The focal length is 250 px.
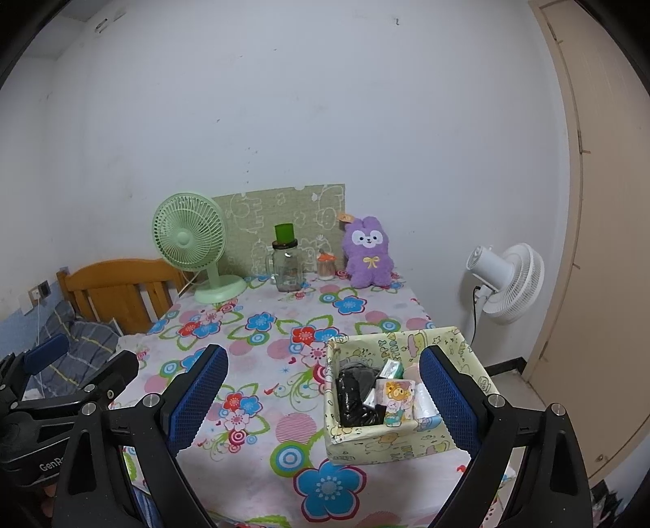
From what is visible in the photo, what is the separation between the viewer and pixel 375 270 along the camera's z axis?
26.45 inches

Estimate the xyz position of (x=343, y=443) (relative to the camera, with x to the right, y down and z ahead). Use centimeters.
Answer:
(1.9, 15.7, 20.1)

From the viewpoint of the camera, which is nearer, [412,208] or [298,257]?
[298,257]

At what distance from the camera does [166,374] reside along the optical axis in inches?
15.60

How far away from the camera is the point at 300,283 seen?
703mm

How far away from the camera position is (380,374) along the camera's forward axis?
29.6cm

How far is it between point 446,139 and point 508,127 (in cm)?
31.0

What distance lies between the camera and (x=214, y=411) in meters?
0.327

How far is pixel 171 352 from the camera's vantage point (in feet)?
1.502

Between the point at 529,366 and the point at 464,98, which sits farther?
the point at 529,366

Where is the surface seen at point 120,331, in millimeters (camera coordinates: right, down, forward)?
(-913, 239, 832)

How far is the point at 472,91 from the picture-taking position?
0.567m

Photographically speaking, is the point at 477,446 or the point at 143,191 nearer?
the point at 477,446

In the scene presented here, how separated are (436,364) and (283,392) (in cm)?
32.7

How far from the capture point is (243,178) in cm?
70.6

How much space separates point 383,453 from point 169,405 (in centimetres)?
24.4

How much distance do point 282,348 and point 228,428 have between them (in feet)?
0.656

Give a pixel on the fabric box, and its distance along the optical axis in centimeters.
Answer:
(390, 442), 20.7 centimeters
